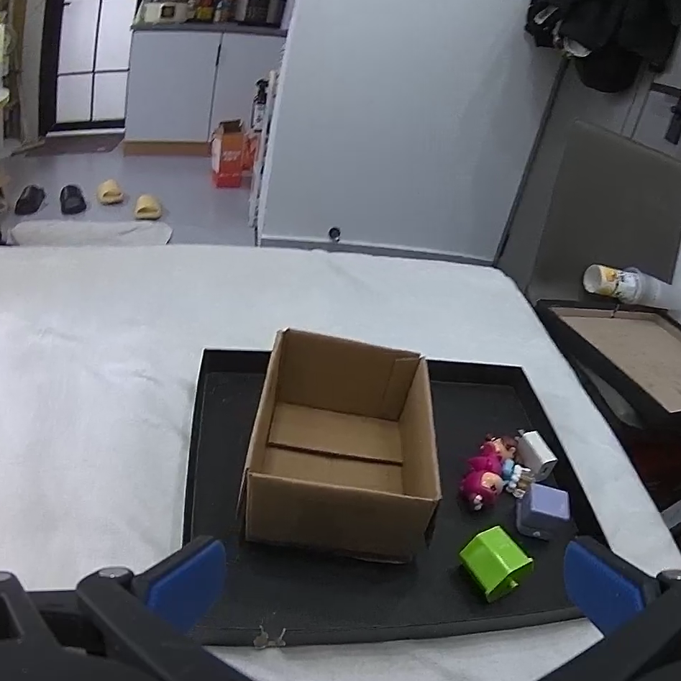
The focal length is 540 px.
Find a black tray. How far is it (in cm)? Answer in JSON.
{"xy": [331, 603], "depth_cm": 41.0}
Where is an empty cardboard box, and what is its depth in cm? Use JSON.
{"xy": [341, 445], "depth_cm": 53.1}
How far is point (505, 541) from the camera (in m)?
0.45
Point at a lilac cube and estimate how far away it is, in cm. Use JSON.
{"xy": [543, 511], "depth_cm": 48.8}
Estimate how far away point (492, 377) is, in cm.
67.4
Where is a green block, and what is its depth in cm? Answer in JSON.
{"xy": [494, 565], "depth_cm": 42.7}
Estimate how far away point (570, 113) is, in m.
1.47
